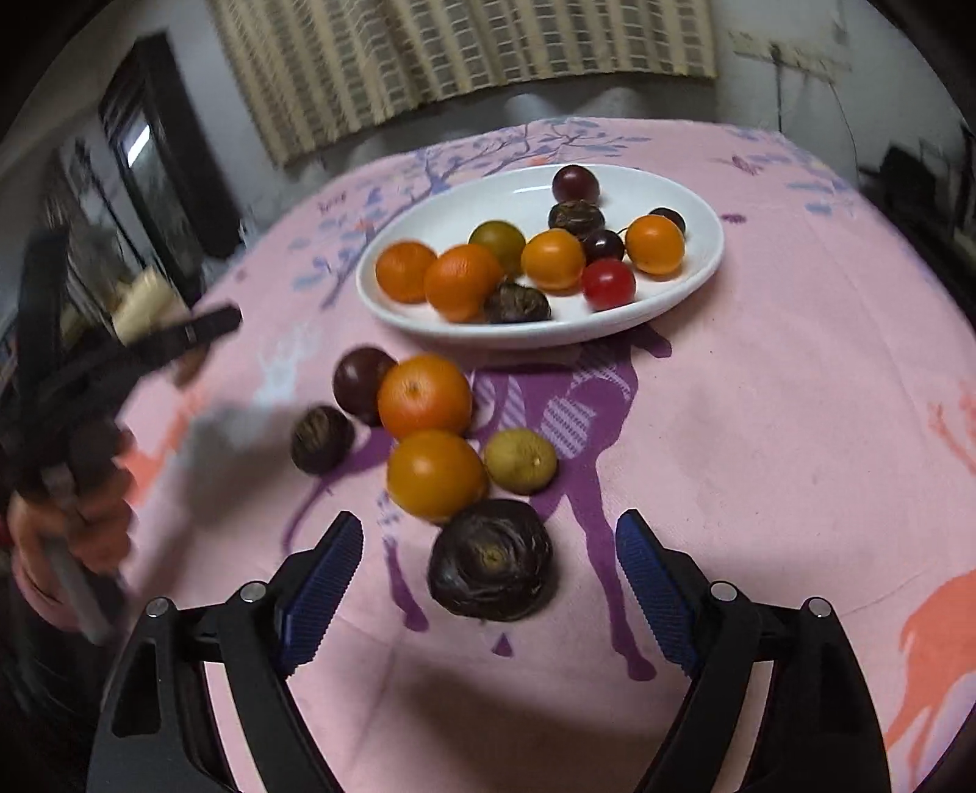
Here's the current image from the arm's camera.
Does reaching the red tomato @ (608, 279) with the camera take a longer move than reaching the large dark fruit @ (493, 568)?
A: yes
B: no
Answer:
A: yes
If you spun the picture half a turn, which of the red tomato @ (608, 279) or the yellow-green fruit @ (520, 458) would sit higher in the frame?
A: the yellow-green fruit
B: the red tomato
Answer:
A: the yellow-green fruit
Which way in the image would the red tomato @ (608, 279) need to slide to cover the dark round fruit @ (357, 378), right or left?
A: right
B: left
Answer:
B: left
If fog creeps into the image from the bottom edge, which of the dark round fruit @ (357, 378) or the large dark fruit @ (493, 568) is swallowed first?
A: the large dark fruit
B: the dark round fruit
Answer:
A: the large dark fruit
